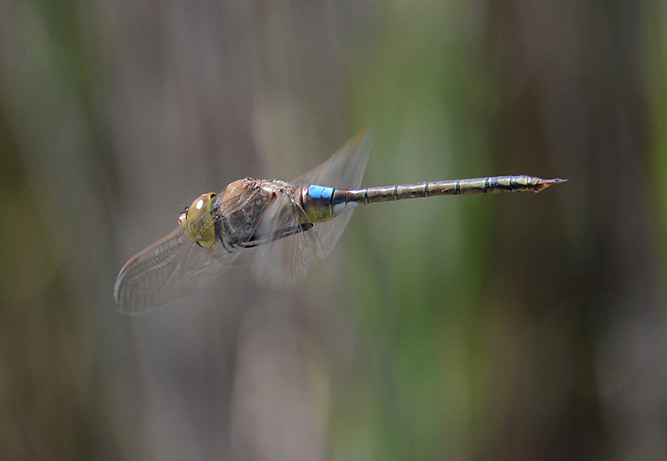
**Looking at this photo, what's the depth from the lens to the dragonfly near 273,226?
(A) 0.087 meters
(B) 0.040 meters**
A

